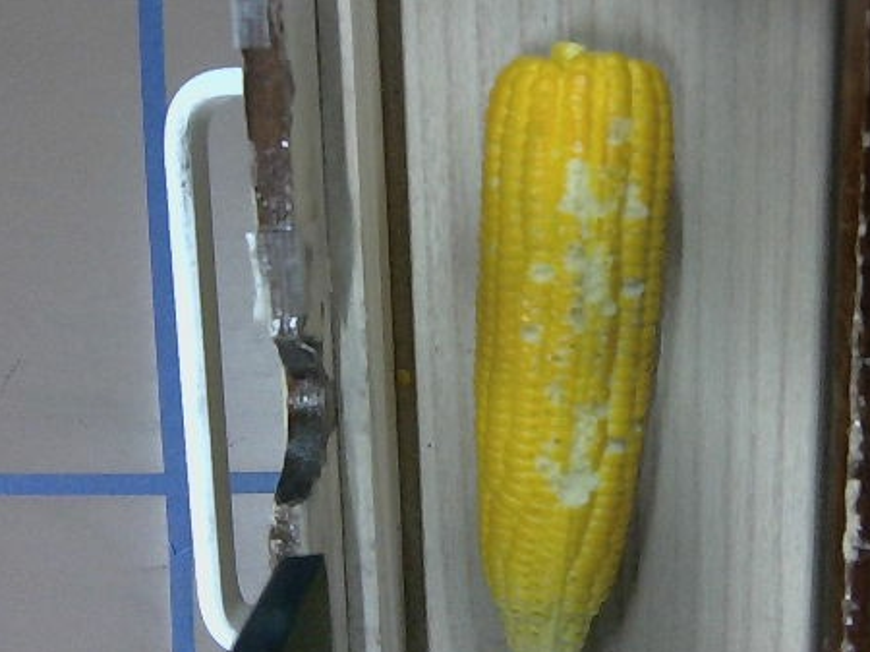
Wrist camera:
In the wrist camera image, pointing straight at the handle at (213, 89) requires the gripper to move up.
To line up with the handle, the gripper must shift left.
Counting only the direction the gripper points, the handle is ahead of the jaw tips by 0.087 m.
